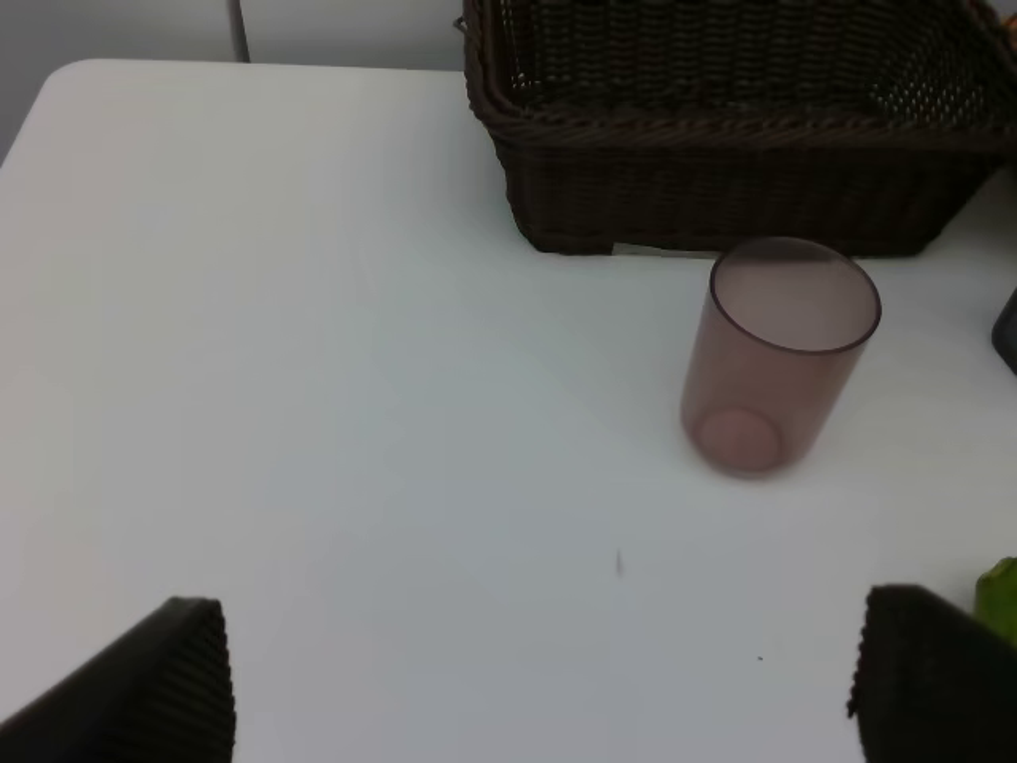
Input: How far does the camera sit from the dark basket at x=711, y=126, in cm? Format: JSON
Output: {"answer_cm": 45.8}
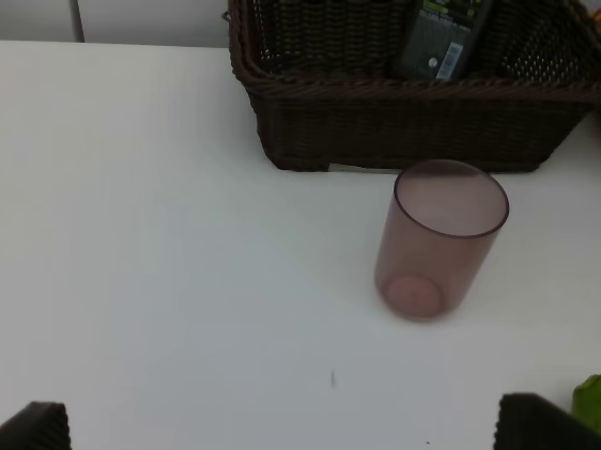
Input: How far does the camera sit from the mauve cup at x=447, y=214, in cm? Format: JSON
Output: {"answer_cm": 42.4}
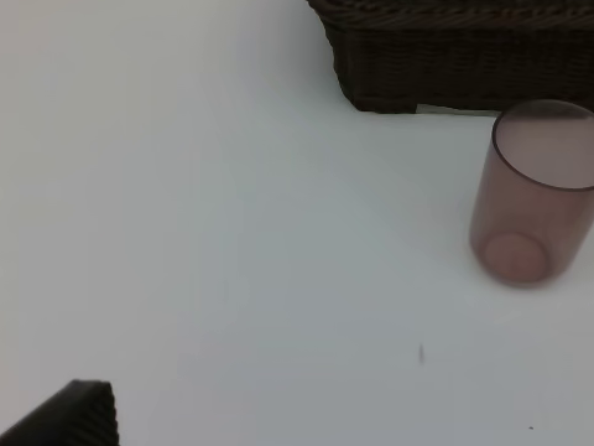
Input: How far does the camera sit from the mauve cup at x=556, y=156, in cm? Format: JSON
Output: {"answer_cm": 42.3}
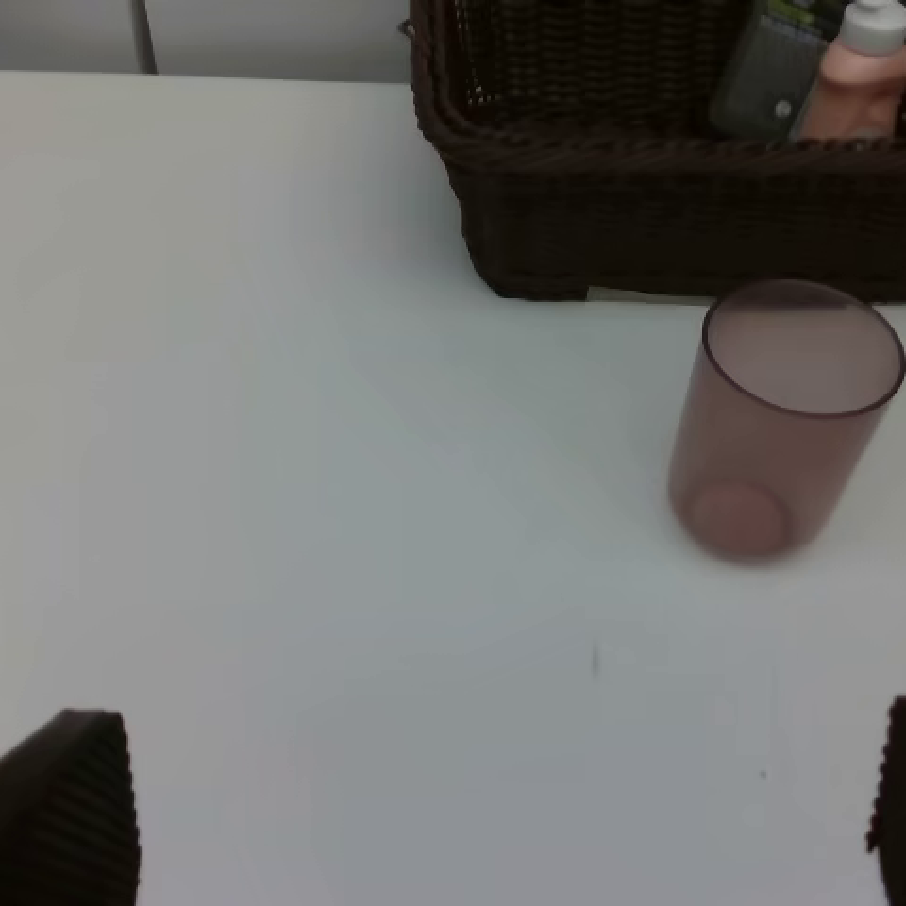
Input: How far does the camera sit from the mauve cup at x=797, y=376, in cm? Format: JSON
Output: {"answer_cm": 42.4}
